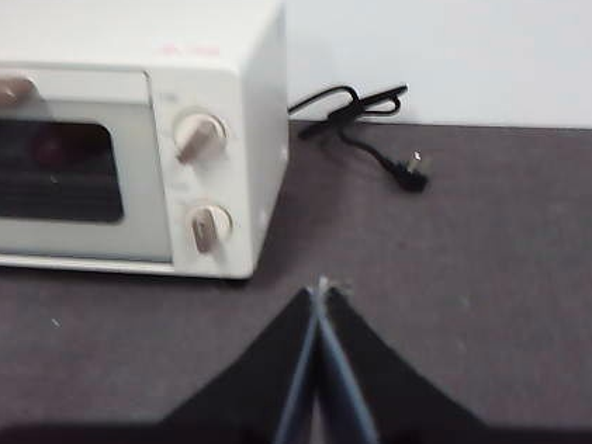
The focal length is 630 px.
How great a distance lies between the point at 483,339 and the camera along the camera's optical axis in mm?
482

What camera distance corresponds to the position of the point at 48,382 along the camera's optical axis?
1.485 feet

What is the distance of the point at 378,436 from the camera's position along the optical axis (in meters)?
0.078

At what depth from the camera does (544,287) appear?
0.532 meters

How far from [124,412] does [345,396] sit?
36.9 cm

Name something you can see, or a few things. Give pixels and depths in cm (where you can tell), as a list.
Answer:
- knobs (198, 136): 43.1 cm
- power cord (352, 113)

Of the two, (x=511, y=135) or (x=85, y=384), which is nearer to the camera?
(x=85, y=384)

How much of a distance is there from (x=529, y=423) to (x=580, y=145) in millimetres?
449

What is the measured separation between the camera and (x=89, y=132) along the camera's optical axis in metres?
0.452

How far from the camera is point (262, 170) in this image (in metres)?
0.520

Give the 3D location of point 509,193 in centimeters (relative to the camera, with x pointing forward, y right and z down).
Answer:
(66.1, 22.6, -3.0)

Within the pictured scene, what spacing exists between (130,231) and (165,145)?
8.5 cm

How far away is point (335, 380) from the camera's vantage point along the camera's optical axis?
4.06 inches

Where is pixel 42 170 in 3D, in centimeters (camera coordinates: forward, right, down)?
(47.7, -18.7, -3.8)

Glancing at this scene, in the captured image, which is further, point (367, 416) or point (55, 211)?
point (55, 211)

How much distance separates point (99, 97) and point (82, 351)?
185 mm

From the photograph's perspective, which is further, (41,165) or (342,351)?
(41,165)

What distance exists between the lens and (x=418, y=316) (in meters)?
0.503
